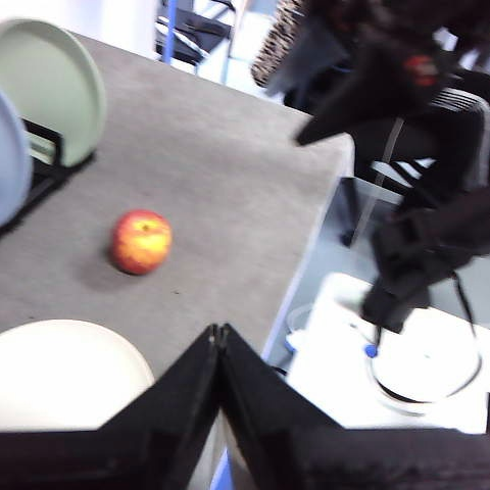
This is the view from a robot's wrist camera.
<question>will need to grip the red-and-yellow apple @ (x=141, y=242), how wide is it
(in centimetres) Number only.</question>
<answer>7.2</answer>
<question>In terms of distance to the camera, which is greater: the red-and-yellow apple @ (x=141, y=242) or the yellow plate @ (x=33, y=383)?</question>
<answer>red-and-yellow apple</answer>
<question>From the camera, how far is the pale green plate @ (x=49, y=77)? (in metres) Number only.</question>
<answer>0.652</answer>
